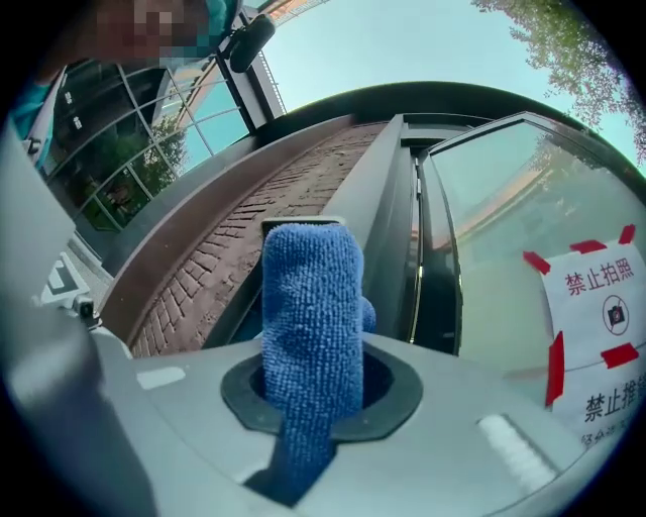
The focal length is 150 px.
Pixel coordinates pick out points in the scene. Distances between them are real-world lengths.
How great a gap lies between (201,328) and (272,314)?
492mm

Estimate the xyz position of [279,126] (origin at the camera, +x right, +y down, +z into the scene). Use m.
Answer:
(-1.204, -3.338, 3.212)

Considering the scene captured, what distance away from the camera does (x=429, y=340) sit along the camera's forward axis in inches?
9.32

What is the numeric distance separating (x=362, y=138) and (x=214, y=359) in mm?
1777

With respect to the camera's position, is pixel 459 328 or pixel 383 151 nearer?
pixel 459 328

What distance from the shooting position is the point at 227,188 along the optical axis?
33.83 inches

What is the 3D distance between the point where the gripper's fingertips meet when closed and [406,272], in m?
0.305

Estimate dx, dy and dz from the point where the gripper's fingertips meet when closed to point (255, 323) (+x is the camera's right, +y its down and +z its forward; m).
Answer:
(-0.076, 0.029, 0.057)

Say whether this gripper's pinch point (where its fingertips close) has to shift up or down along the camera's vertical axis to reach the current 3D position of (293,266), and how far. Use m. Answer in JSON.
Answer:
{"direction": "up", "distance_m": 0.048}

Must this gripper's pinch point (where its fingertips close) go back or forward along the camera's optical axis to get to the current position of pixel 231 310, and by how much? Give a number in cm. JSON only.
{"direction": "forward", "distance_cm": 7.0}

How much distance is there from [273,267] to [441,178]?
0.797 meters

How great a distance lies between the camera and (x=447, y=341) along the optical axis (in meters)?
0.215

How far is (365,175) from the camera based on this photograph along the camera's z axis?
397mm

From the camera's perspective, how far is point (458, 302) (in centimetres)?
24.6

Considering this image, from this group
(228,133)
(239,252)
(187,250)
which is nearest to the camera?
(239,252)

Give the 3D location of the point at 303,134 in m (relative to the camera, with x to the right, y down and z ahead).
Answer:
(-0.231, -1.262, 1.360)

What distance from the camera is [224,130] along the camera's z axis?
10.925 feet

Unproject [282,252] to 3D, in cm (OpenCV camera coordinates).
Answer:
(-1.8, -0.1, 6.3)

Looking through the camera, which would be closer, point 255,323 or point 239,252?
point 255,323

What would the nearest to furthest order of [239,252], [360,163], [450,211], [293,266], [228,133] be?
[293,266], [450,211], [360,163], [239,252], [228,133]

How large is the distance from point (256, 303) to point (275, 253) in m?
0.153

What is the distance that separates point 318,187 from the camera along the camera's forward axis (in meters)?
0.721

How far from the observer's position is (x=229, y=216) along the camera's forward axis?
2.756 ft

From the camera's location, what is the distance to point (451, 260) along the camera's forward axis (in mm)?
313

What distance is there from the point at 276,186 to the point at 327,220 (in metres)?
0.936

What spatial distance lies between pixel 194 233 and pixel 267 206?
1.580ft

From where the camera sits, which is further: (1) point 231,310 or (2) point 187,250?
(2) point 187,250
